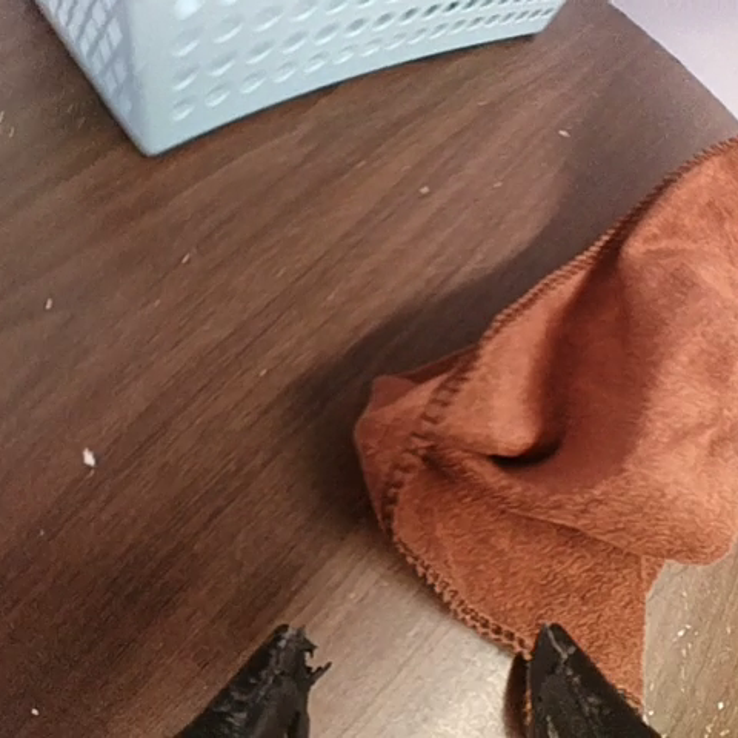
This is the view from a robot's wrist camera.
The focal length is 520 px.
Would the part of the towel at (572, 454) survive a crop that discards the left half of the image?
Yes
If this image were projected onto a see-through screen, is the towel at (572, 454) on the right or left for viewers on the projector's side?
Right
